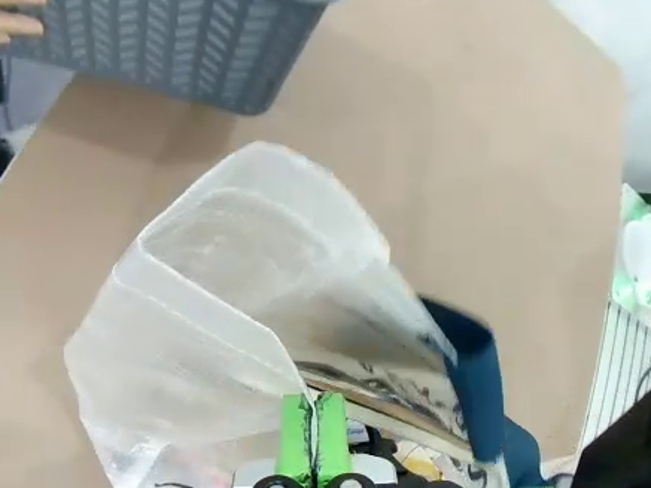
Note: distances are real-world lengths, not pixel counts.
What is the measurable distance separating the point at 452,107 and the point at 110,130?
340 mm

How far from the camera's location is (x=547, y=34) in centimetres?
67.2

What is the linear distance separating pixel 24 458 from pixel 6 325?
0.093m

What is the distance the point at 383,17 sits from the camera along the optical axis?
0.539m

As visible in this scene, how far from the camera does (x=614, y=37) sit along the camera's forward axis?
1278mm

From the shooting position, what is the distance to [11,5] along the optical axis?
0.265 metres

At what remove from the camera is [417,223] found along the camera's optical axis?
48.8 cm

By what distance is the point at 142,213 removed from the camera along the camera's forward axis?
385mm

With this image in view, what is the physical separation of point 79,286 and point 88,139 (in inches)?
4.45

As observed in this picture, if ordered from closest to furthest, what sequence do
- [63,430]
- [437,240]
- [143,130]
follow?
[63,430]
[143,130]
[437,240]

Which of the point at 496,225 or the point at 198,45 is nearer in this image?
the point at 198,45

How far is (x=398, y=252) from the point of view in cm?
47.2

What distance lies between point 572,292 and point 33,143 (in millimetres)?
548

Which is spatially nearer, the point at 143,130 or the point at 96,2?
the point at 96,2

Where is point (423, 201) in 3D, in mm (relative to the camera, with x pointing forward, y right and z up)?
(498, 91, 40)

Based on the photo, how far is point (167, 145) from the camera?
0.406m

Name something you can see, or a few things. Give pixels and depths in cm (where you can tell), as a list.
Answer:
- navy handle [475,380]
- store [170,6]: 27.4 cm
- shopping bag [230,320]

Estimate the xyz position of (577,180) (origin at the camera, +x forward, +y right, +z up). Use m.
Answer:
(0.613, 0.308, 0.081)
